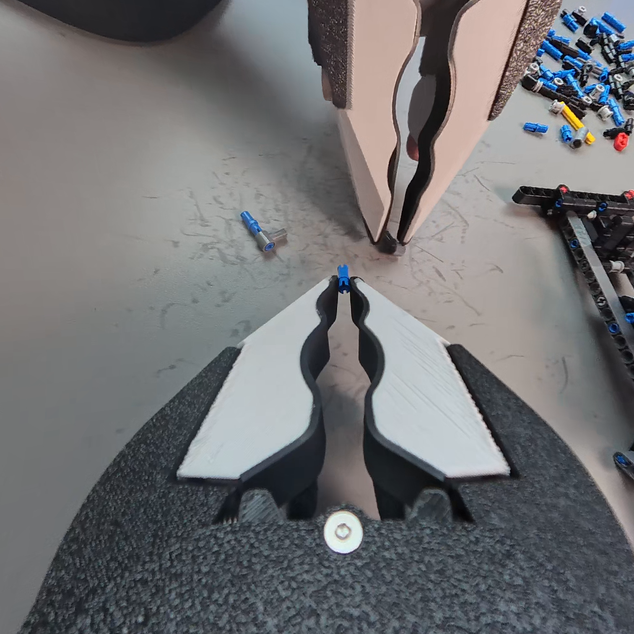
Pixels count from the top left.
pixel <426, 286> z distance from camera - 17.9 cm
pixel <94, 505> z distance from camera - 6.3 cm
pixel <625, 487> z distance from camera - 15.3 cm
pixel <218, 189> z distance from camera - 18.6 cm
